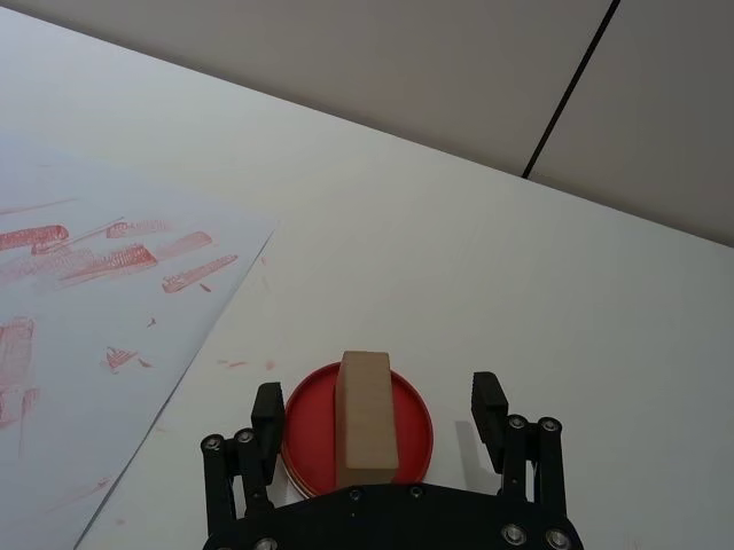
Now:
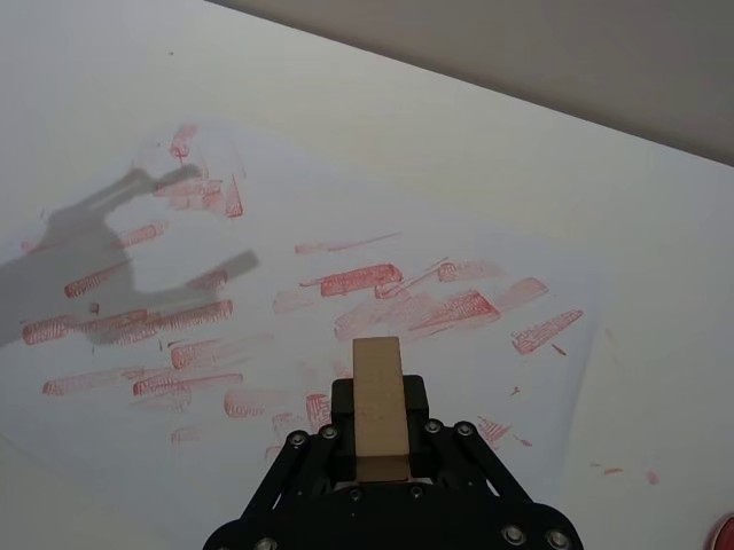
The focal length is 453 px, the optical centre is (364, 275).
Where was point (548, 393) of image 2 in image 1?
[185, 323]
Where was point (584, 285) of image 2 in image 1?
[244, 236]
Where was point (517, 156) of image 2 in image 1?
[212, 135]
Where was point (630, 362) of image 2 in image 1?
[268, 294]
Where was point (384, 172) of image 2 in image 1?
[76, 147]
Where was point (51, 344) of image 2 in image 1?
out of view
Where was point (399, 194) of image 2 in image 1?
[86, 165]
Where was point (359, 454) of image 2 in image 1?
moved
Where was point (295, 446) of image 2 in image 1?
on the gripper
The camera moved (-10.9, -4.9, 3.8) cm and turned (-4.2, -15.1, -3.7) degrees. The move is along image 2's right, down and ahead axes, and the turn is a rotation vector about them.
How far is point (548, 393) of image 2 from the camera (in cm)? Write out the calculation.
In image 1: (185, 323)
Lens distortion: small
With the camera's turn undone = (185, 323) rotated by (4.2, 15.1, 3.7) degrees = (312, 280)
Shift in x = 312 - 548 = -236 px
Pixels from centre = 312 - 364 = -52 px
Depth = (focal length * move right - pixels from centre * move ahead) / shift = (453 * (-10.9) - (-52) * 3.8) / (-236) = (-4937.7 - (-197.6)) / (-236) = -4740.1 / (-236) = 20.1 cm
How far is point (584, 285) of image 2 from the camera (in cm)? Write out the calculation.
In image 1: (244, 236)
Lens distortion: small
With the camera's turn undone = (244, 236) rotated by (4.2, 15.1, 3.7) degrees = (369, 200)
Shift in x = 369 - 584 = -215 px
Pixels from centre = 369 - 364 = 5 px
Depth = (focal length * move right - pixels from centre * move ahead) / shift = (453 * (-10.9) - 5 * 3.8) / (-215) = (-4937.7 - 19) / (-215) = -4956.7 / (-215) = 23.1 cm
